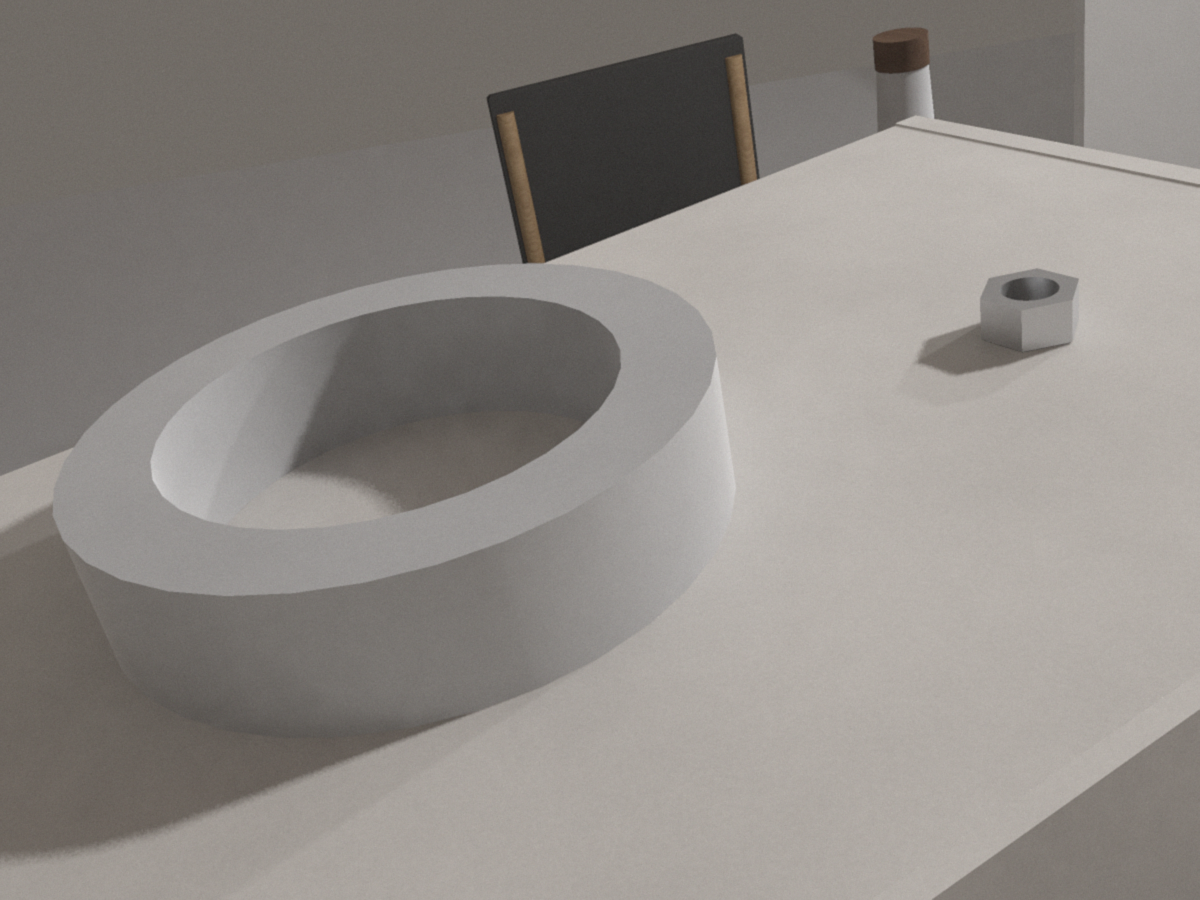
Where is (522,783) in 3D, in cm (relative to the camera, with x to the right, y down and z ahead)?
(-1.0, 4.1, 16.1)

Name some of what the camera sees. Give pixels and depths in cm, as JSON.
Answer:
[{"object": "nut", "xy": [1030, 310], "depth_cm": 23.0}]

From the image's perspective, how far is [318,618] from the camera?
6.51 inches

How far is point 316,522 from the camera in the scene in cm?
22.7

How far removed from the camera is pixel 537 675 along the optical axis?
0.577 feet

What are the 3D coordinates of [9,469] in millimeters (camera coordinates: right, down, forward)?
(-1436, 47, 3171)

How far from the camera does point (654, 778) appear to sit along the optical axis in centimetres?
15.8

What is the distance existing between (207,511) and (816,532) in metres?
0.104

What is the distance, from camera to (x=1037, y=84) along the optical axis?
4.388 m

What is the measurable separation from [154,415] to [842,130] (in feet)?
14.216

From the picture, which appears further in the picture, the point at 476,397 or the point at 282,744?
the point at 476,397

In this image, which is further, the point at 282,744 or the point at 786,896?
the point at 282,744

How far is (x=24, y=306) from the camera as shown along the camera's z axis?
166.90 inches

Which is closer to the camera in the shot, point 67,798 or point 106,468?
point 67,798

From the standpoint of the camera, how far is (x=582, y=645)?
0.178 m

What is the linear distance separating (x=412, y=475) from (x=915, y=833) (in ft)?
0.395

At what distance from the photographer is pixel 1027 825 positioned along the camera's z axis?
142 millimetres
